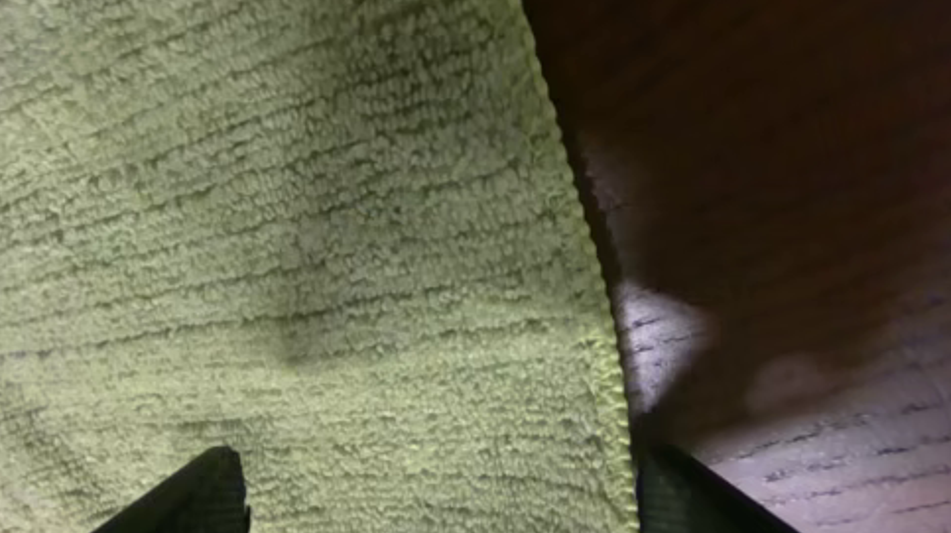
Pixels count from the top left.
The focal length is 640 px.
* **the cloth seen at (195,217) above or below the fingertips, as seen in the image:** above
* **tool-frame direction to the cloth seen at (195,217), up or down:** up
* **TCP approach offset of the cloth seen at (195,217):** 2.3 centimeters
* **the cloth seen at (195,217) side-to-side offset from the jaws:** left 3.8 centimeters
